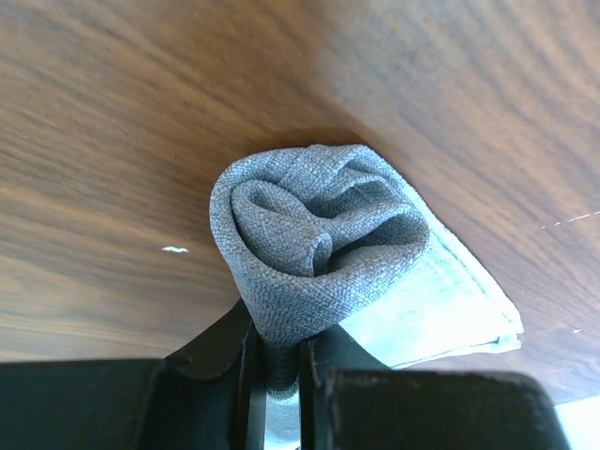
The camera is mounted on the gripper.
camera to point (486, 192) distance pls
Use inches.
around 4.8 in
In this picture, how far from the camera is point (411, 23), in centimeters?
around 7.6 cm
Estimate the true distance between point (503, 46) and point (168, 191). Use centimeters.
around 9.4 cm
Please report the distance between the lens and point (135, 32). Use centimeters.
around 7.1 cm
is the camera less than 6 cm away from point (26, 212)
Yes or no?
no
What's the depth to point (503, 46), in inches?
around 3.2 in
